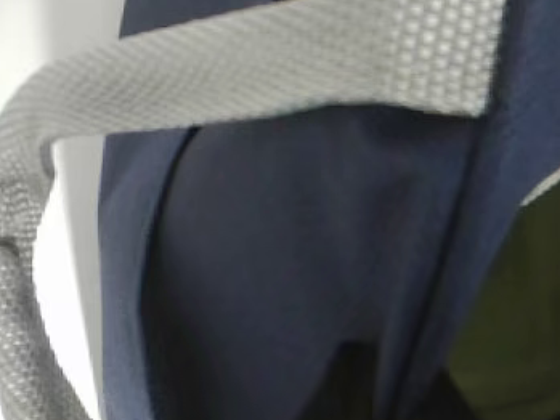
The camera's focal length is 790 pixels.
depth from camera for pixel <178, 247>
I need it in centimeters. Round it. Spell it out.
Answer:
thirteen centimetres
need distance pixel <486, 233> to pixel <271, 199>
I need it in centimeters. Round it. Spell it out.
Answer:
four centimetres
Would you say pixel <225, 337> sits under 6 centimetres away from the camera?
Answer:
nope
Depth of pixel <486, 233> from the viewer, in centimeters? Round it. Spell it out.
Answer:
nine centimetres
